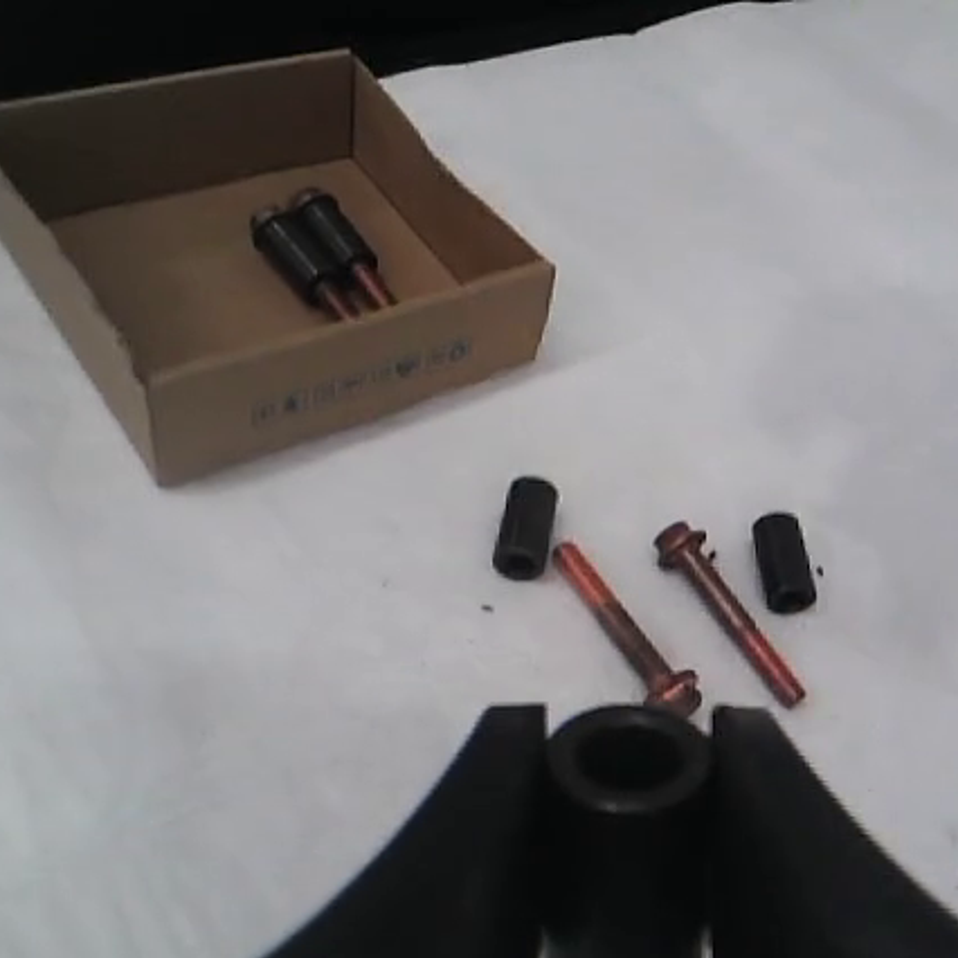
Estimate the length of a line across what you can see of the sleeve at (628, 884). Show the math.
Physical size ≈ 1.4 cm
Opposite edges: (550, 883), (703, 885)
Size in pixels = √((703 - 550)² + (885 - 883)²) = 153 px
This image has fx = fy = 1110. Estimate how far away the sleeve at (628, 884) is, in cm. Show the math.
Distance from the camera = focal length · physical size / size in pixels = 1110 · 1.4 / 153 = 10.2 cm
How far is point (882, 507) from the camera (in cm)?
43.2
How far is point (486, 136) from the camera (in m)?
0.54
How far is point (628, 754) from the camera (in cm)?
11.1
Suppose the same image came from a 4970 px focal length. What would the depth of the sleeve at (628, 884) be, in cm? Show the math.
Distance from the camera = focal length · physical size / size in pixels = 4970 · 1.4 / 153 = 45.5 cm
